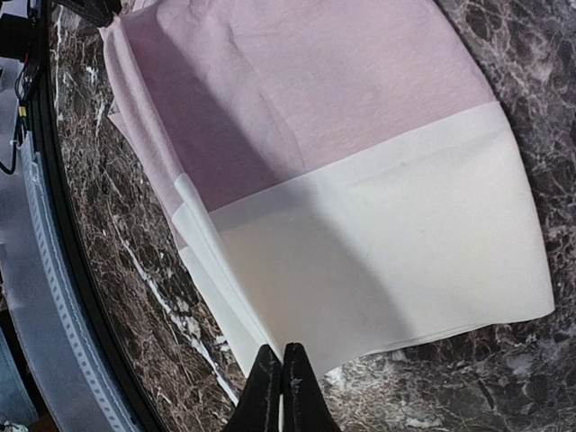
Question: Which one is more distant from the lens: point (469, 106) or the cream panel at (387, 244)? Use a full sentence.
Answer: Of point (469, 106) and the cream panel at (387, 244), the one sitting further away is the cream panel at (387, 244).

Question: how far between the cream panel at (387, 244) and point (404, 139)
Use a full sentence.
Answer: The cream panel at (387, 244) and point (404, 139) sit about 3.9 centimeters from each other.

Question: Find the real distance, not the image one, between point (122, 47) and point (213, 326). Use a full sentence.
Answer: The real-world distance between point (122, 47) and point (213, 326) is approximately 15.3 centimeters.

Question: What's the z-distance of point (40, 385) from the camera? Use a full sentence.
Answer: In this image, the depth of point (40, 385) is roughly 43.4 centimeters.

